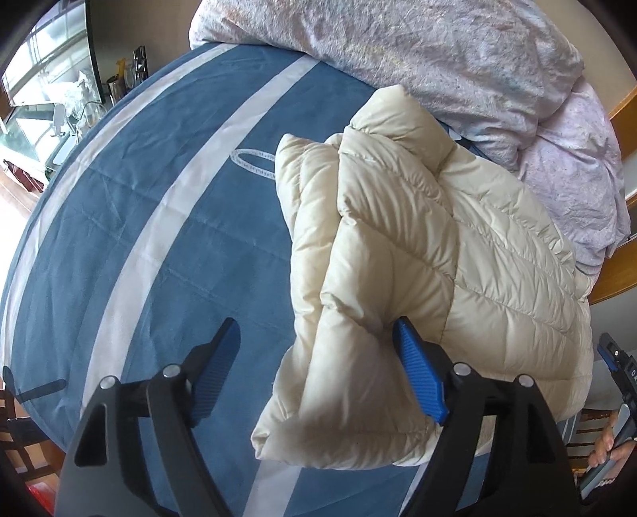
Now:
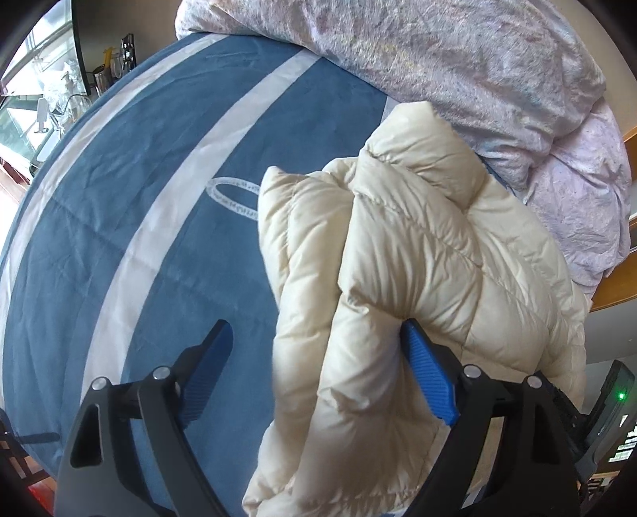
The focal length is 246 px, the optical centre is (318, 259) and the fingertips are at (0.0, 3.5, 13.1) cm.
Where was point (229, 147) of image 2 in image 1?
[247, 128]
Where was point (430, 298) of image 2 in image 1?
[421, 224]
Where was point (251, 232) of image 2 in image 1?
[268, 187]
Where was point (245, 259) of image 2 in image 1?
[263, 206]
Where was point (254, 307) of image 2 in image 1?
[270, 243]
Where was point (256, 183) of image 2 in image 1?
[270, 153]
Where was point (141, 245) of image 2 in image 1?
[174, 197]
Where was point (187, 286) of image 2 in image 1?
[213, 227]
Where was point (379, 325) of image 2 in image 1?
[369, 237]
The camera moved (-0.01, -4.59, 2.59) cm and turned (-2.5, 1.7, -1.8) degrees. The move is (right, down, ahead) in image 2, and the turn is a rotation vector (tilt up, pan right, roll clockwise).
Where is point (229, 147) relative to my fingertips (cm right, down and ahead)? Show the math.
Match in image 1: (247, 128)
Lens distortion: too large to triangulate
Depth ~ 16.3 cm
Right of the camera ~ -6.7 cm
Down from the camera ~ -8.4 cm
From the fingertips = (right, down, depth) - fingertips = (-6.7, -8.4, 16.3) - (0.0, 3.5, 13.1) = (-6.7, -11.9, 3.2) cm
Between the fingers? no
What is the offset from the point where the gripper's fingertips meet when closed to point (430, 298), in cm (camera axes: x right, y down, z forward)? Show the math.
Match in image 1: (421, 224)
Lens distortion: small
Corrected for the turn = (421, 224) rotated by (2.5, -1.7, 1.8) degrees = (414, 217)
Disparity in y = 217 - 298 = -81 px
Pixels from centre = 217 - 259 = -42 px
Depth = (focal length * move down - pixels from centre * move ahead) / disparity = (246 * (-4.59) - (-42) * 2.59) / (-81) = (-1129.14 - (-108.78)) / (-81) = -1020.36 / (-81) = 12.6 cm
Right of the camera ~ 6.3 cm
Down from the camera ~ 2.2 cm
From the fingertips = (right, down, depth) - fingertips = (6.3, 2.2, 12.6) - (0.0, 3.5, 13.1) = (6.3, -1.3, -0.5) cm
Between the fingers? no
